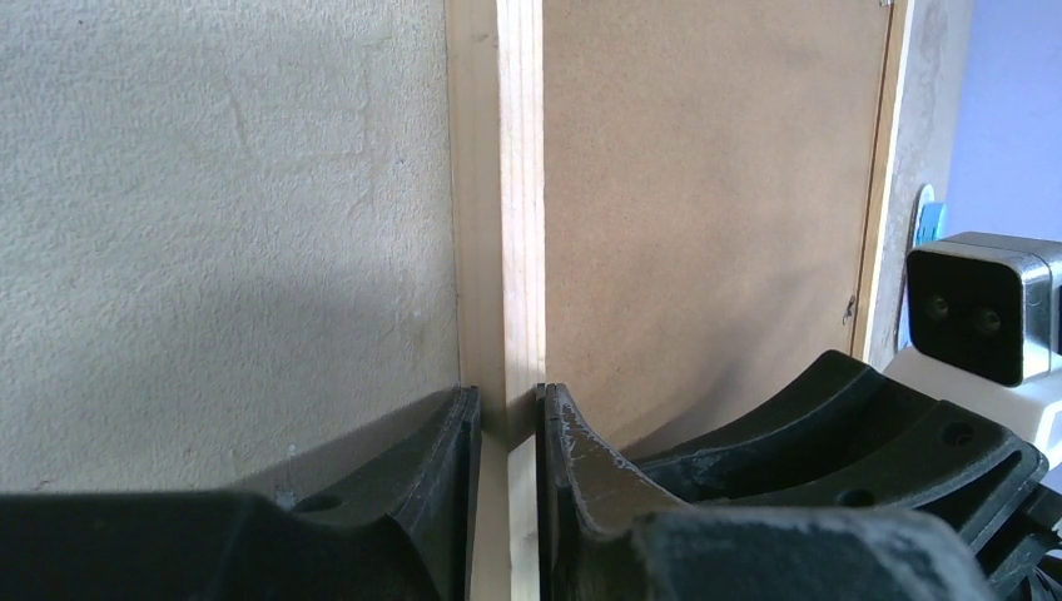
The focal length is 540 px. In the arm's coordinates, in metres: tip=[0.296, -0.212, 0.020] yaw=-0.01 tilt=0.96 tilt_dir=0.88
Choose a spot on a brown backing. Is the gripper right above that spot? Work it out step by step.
Brown backing: at (713, 94)
Spot straight below the gripper: (510, 396)
Offset right in the image ≈ 0.113 m
Offset up in the image ≈ 0.100 m
Image right, in the arm's axes = (cos(yaw), sin(yaw)) = (cos(-0.01), sin(-0.01)) = (1.000, -0.010)
Image up, in the arm's axes = (-sin(yaw), cos(yaw)) = (0.010, 1.000)
Move = offset right × image right + offset up × image up = 0.113 × (1.000, -0.010) + 0.100 × (0.010, 1.000) = (0.114, 0.099) m
New position = tip + move = (0.296, -0.212) + (0.114, 0.099) = (0.410, -0.113) m
Length of the move = √(0.114² + 0.099²) = 0.151 m
Lined up (within 0.02 m)? 0.151 ≥ 0.02, so no
